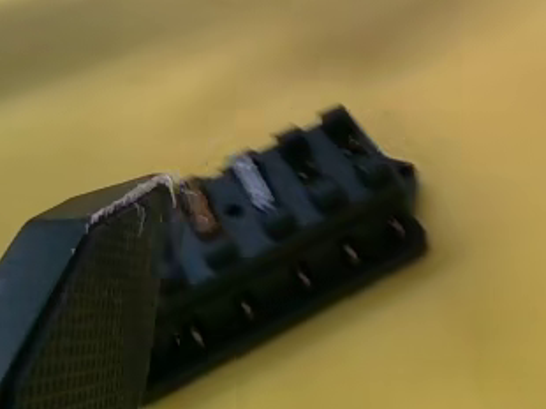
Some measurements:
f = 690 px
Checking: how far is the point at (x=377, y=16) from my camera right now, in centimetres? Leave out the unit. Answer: 26.8
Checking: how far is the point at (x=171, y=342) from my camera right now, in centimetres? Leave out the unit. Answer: 18.7
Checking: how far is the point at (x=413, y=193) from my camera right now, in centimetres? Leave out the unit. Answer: 21.3
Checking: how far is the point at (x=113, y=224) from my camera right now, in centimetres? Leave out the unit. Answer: 8.1
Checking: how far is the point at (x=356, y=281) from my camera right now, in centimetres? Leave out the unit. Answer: 19.1
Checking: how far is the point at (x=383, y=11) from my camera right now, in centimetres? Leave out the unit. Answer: 26.9
